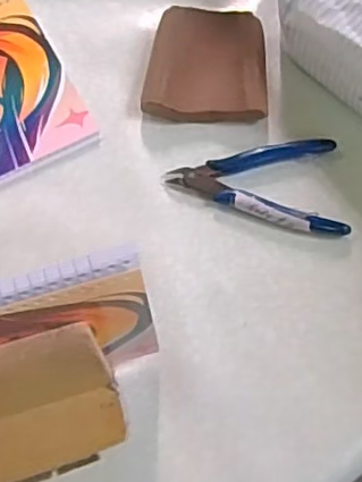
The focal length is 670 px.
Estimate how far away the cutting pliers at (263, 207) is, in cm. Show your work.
Edges: (164, 176), (337, 147)
Physical span parallel to the image plane ≈ 12.1 cm
Apparent span = √((337 - 164)² + (176 - 147)²) = 175 px
Distance from the camera = focal length · physical span / apparent span = 670 · 12.1 / 175 = 46.3 cm
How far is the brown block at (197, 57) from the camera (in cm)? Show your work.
Edges: (146, 68), (266, 68)
Physical span parallel to the image plane ≈ 9.0 cm
Apparent span = 266 - 146 = 120 px
Distance from the camera = focal length · physical span / apparent span = 670 · 9.0 / 120 = 50.2 cm
